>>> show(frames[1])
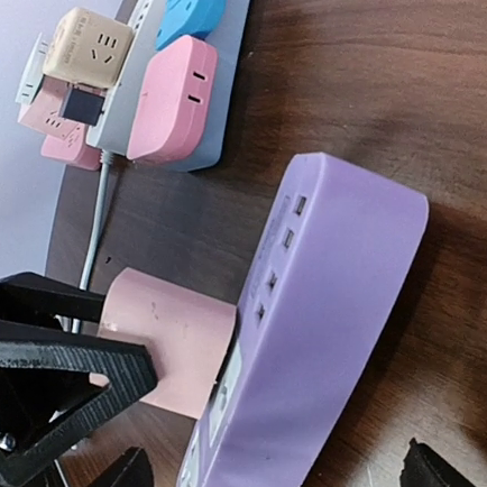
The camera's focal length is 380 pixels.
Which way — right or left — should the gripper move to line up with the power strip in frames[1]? right
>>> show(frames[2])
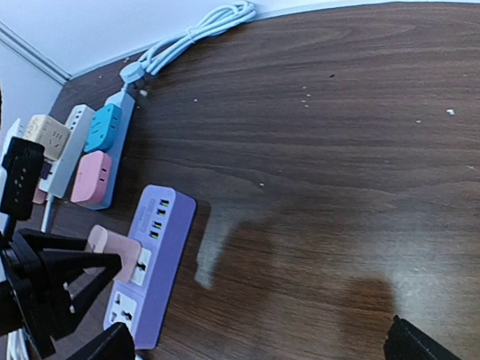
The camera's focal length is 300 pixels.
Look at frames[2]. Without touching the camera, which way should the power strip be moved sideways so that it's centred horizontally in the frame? right
